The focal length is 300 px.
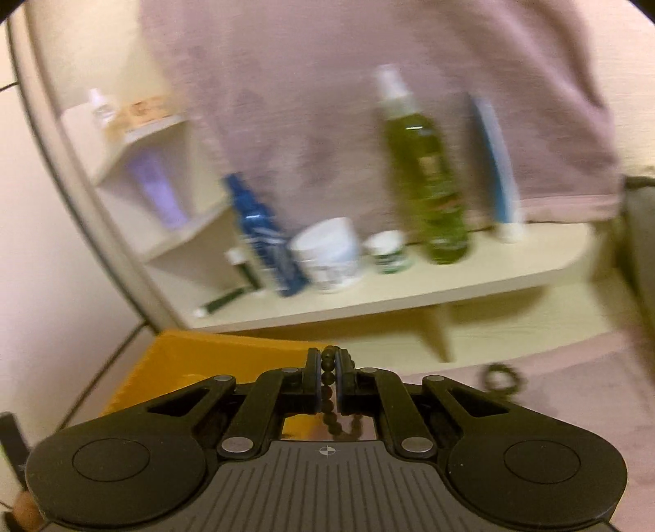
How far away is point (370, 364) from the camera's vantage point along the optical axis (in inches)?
13.73

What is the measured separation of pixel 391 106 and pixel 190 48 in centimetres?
23.5

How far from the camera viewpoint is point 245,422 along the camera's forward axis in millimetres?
64

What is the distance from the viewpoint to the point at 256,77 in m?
0.252

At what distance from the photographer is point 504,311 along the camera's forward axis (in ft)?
1.025

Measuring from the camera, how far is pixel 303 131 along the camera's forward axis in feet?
0.909

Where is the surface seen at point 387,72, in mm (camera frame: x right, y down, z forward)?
(49, -166, 199)

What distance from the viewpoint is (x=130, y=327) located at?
1.701 ft

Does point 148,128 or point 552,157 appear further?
point 148,128

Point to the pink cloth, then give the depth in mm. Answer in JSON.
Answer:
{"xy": [573, 409], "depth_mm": 176}

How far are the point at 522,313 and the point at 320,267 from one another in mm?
234

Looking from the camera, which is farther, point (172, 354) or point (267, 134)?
point (172, 354)

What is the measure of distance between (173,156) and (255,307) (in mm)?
228

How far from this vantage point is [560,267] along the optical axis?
0.193 meters

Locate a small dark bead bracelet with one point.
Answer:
[499, 375]

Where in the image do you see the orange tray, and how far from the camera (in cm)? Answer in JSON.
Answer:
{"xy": [229, 360], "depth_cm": 36.4}

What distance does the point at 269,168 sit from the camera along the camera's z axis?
31.4cm

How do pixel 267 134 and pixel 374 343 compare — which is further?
pixel 374 343

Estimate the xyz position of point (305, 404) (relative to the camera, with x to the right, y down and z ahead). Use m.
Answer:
(-0.006, 0.037, 0.086)

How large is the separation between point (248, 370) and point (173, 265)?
0.189m
